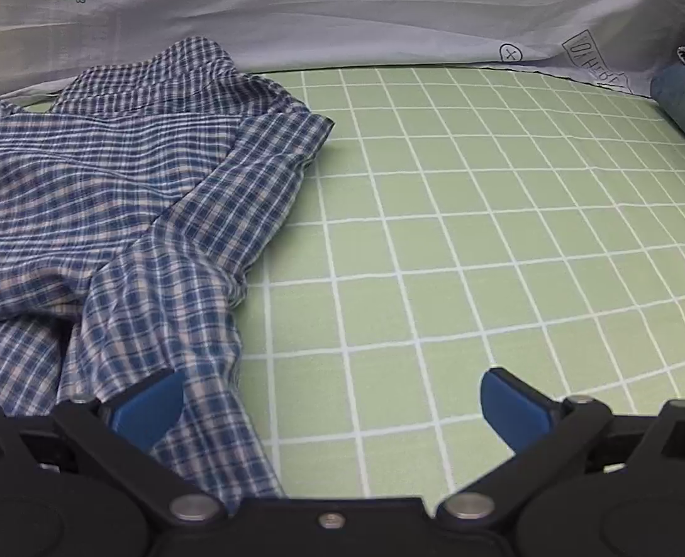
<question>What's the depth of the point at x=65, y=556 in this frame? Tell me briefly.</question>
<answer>Along the camera's viewing axis, the point at x=65, y=556 is 4.2 centimeters out.</answer>
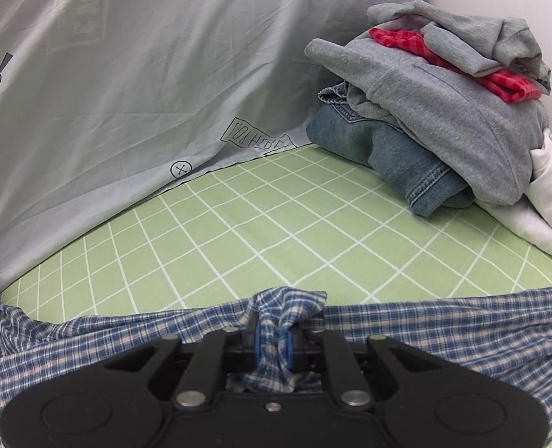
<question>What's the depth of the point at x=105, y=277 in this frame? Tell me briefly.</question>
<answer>Along the camera's viewing axis, the point at x=105, y=277 is 23.7 centimeters out.</answer>
